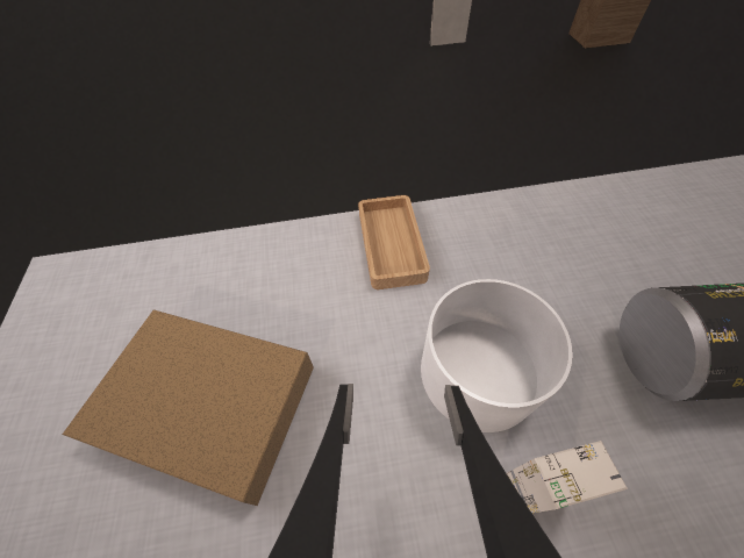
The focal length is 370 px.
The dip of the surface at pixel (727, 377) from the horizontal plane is 58 degrees.
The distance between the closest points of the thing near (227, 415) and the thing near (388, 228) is 85 millimetres.
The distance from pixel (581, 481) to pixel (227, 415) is 201 millimetres.
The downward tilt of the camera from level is 55 degrees.
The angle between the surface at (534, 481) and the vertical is 0 degrees.
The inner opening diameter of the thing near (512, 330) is 82 millimetres.
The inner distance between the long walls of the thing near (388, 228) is 43 millimetres.
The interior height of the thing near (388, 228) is 12 millimetres.
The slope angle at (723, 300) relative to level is 16 degrees.
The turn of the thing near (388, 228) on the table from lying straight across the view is 82 degrees.
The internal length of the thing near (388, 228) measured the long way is 89 millimetres.
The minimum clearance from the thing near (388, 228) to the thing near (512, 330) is 45 millimetres.
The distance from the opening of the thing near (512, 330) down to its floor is 55 millimetres.
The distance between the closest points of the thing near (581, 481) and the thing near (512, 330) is 26 millimetres.
